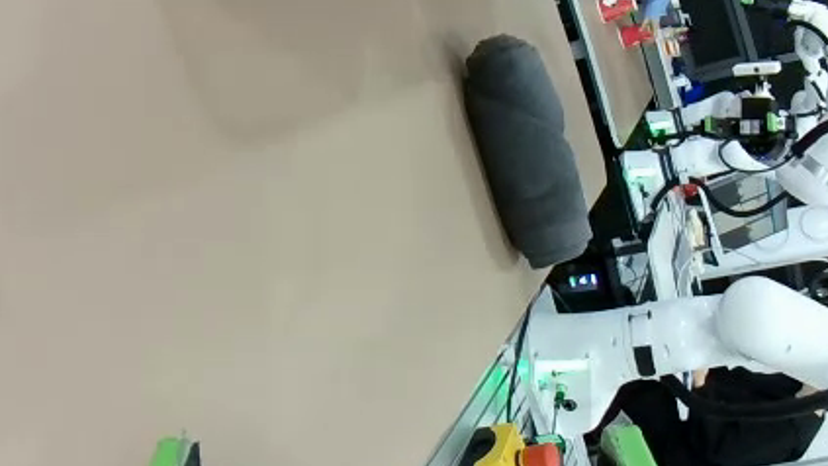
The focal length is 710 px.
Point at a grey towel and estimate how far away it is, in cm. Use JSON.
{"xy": [529, 143], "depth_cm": 60.8}
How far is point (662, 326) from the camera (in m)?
0.96
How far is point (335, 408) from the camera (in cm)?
37.8
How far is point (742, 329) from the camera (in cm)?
85.9
